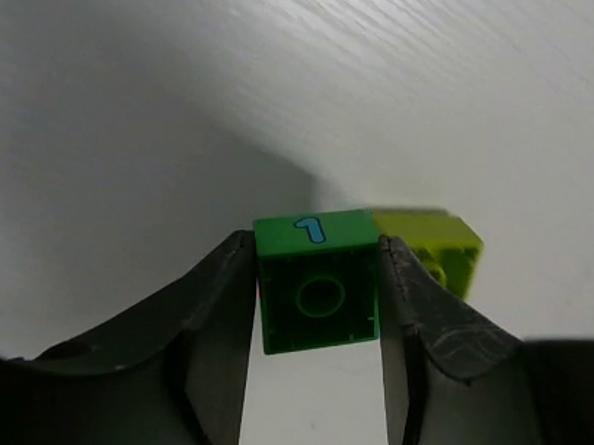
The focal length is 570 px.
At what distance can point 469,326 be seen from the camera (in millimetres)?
85

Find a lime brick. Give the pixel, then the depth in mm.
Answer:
(433,246), 171 mm

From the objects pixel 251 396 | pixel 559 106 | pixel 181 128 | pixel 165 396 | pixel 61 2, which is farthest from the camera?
pixel 251 396

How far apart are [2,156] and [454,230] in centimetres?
13.1

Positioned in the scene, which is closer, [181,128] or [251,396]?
[181,128]

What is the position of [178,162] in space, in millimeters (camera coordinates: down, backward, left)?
(-17, -163, 33)

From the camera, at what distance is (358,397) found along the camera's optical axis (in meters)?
0.23

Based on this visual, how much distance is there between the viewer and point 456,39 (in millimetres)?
163

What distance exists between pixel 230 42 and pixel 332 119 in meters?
0.04

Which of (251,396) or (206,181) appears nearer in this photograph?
(206,181)

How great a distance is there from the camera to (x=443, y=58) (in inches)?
6.50

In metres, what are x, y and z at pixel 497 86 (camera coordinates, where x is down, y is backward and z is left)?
(-0.043, -0.173, -0.063)

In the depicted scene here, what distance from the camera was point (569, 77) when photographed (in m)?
0.18

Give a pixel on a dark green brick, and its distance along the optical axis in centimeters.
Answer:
(315,301), 14.6 centimeters

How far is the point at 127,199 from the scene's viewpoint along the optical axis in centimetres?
16.6

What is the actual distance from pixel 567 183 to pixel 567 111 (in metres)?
0.03

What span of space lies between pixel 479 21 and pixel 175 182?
0.331 feet

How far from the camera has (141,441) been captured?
0.217 ft

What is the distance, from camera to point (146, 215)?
0.17 m
